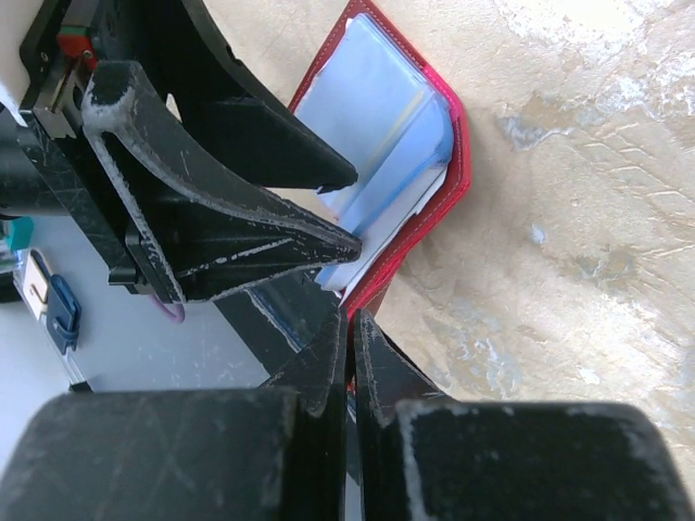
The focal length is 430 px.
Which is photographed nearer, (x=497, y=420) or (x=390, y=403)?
(x=497, y=420)

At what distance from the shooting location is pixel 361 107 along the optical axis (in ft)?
0.75

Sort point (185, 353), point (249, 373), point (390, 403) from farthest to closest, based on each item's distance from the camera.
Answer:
point (185, 353) → point (249, 373) → point (390, 403)

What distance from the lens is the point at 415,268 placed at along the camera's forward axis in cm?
24.3

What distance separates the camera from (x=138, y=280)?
0.16 meters

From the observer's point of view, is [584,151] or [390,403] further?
[584,151]

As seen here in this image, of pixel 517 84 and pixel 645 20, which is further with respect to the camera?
pixel 517 84

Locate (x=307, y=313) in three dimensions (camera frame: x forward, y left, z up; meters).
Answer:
(0.304, 0.034, -0.033)

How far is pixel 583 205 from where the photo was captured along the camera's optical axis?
0.18 metres

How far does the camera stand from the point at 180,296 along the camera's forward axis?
0.566ft

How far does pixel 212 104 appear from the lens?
6.69 inches

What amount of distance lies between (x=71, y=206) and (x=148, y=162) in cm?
4.3

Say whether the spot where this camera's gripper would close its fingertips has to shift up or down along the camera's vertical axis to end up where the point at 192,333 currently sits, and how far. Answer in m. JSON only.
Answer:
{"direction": "down", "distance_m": 0.046}

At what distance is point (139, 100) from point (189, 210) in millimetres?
50

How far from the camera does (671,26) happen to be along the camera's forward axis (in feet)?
0.49

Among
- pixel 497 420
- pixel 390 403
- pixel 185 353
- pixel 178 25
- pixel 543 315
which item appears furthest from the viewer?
pixel 185 353

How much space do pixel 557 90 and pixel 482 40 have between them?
0.04m

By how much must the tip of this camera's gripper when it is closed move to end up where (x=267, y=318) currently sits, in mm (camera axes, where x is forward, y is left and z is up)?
(177, 66, -21)

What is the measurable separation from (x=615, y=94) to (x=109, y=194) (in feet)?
0.62

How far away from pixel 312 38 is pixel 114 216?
0.557ft

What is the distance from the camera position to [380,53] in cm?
21.5

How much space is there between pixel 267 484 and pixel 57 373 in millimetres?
904

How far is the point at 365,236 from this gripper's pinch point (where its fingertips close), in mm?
63

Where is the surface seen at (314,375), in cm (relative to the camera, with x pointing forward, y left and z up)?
(8.7, 0.8, -2.2)

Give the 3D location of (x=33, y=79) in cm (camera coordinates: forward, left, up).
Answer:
(10.6, 8.1, 4.7)

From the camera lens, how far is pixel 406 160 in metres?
0.20

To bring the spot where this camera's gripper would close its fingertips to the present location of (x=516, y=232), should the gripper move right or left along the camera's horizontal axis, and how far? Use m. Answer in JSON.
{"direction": "right", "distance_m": 0.077}
